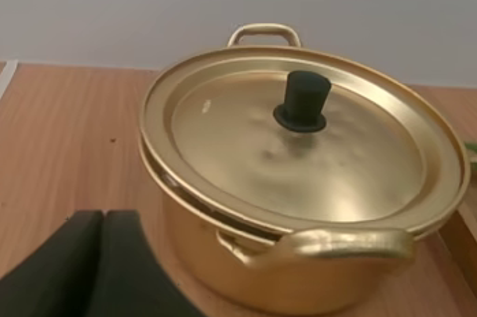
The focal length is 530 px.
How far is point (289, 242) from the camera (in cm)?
21.5
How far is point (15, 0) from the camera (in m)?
0.47
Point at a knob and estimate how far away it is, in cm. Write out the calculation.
Location: (300, 114)
Edges: (298, 132), (305, 71)
Size in pixels = √((305 - 298)² + (132 - 71)²) = 61 px
Real size ≈ 3.4 cm
Distance from the camera = focal length × real size / size in pixels = 530 × 3.4 / 61 = 29.5 cm
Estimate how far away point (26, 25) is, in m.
0.48
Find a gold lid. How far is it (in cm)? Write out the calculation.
Location: (384, 166)
Edges: (161, 75), (446, 215)
Size in pixels = √((446 - 161)² + (215 - 75)²) = 318 px
Real size ≈ 16.9 cm
Distance from the camera = focal length × real size / size in pixels = 530 × 16.9 / 318 = 28.2 cm
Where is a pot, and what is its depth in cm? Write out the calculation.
Location: (302, 168)
Edges: (144, 105), (414, 240)
Size in pixels = √((414 - 144)² + (240 - 105)²) = 302 px
Real size ≈ 15.0 cm
Distance from the camera = focal length × real size / size in pixels = 530 × 15.0 / 302 = 26.3 cm
